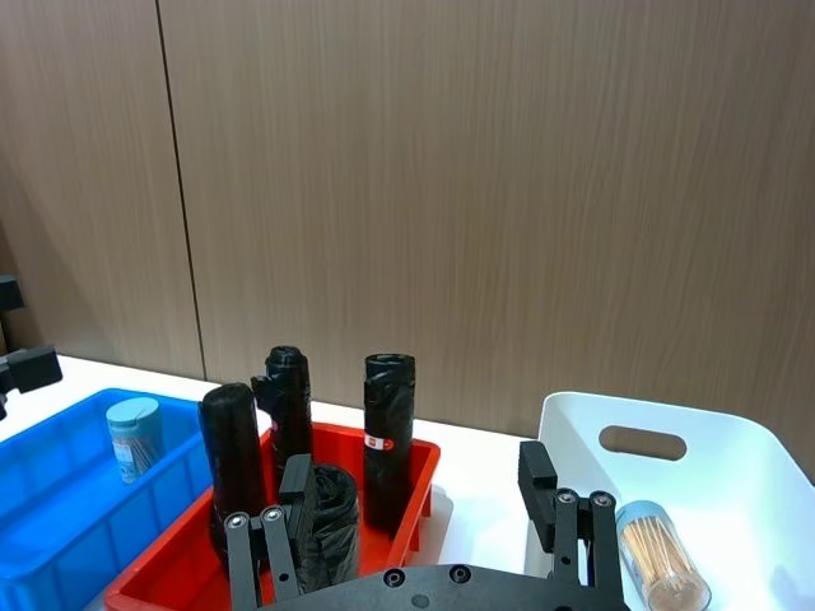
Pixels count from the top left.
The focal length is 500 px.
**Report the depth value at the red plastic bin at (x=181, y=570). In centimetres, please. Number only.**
38.4

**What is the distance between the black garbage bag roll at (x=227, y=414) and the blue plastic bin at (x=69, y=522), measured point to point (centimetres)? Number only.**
25.2

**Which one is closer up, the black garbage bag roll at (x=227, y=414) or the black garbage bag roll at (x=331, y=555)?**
black garbage bag roll at (x=331, y=555)

